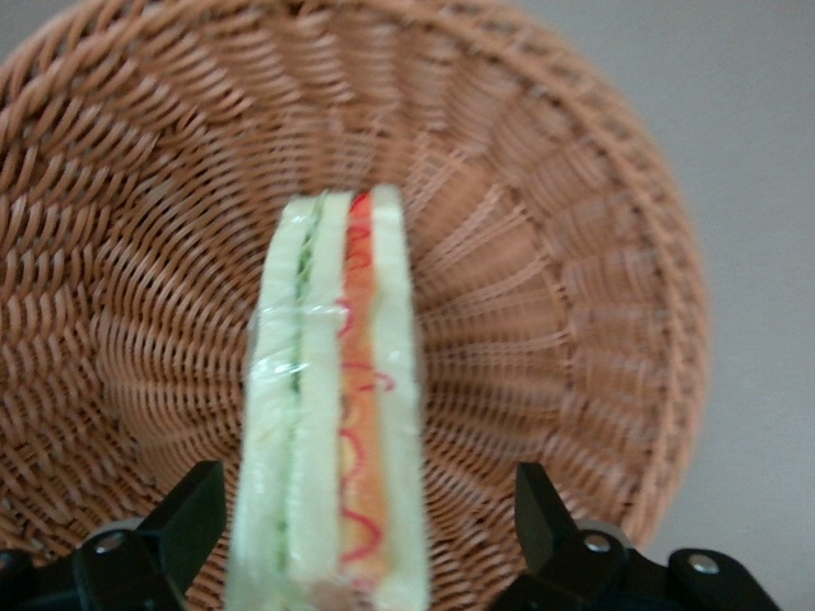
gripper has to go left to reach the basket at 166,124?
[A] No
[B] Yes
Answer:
B
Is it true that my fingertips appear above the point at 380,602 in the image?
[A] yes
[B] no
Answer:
A
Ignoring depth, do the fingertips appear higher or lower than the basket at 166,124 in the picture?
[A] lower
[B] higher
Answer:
A
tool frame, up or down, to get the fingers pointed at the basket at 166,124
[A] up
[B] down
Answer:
A
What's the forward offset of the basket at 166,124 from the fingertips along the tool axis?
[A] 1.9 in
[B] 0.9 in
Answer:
A
